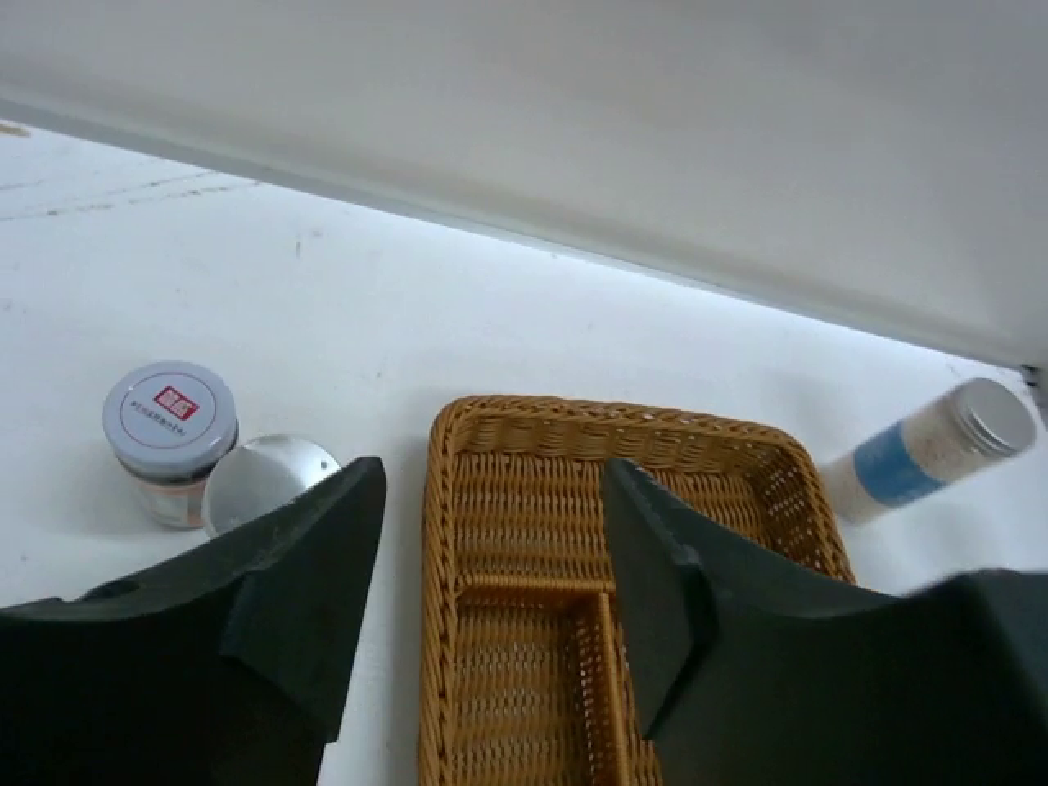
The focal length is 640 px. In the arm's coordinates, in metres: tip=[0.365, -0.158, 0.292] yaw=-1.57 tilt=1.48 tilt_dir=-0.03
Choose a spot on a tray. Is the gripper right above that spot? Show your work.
Tray: pixel (526, 680)
Where the gripper would land: (358, 683)
Gap right in the image: about 0.101 m
Gap up in the image: about 0.006 m
Image right, in the arm's axes = (cos(yaw), sin(yaw)) = (cos(-1.57), sin(-1.57)) = (0.001, -1.000)
Image up, in the arm's axes = (-sin(yaw), cos(yaw)) = (1.000, 0.001)
Move = gap right * image right + gap up * image up = 0.101 * (0.001, -1.000) + 0.006 * (1.000, 0.001) = (0.006, -0.101) m
New position = tip + move = (0.365, -0.158) + (0.006, -0.101) = (0.371, -0.259) m
Length of the move = sqrt(0.006^2 + (-0.101)^2) = 0.101 m
Lined up (within 0.02 m)? 0.101 >= 0.02, so no
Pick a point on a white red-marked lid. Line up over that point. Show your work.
White red-marked lid: pixel (169, 416)
Where the gripper would land: (358, 683)
Gap right in the image: about -0.119 m
Gap up in the image: about 0.105 m
Image right, in the arm's axes = (cos(yaw), sin(yaw)) = (cos(-1.57), sin(-1.57)) = (0.001, -1.000)
Image up, in the arm's axes = (-sin(yaw), cos(yaw)) = (1.000, 0.001)
Move = gap right * image right + gap up * image up = -0.119 * (0.001, -1.000) + 0.105 * (1.000, 0.001) = (0.105, 0.119) m
New position = tip + move = (0.365, -0.158) + (0.105, 0.119) = (0.470, -0.039) m
Length of the move = sqrt(0.105^2 + 0.119^2) = 0.159 m
Already lined up (within 0.02 m)? 0.159 >= 0.02, so no
